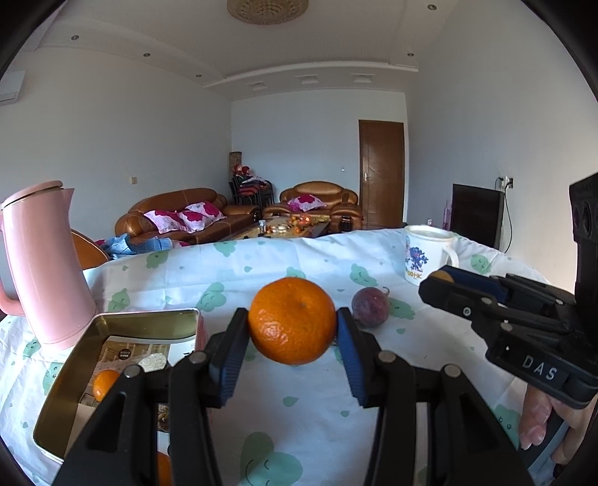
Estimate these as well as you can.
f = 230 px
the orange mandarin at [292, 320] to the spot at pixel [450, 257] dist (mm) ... 338
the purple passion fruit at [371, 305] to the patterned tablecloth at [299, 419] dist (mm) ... 152
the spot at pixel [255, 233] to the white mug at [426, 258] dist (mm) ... 1783
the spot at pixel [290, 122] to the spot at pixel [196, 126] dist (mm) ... 1799
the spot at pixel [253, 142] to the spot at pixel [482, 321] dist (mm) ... 4808
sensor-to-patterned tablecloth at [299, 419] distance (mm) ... 153
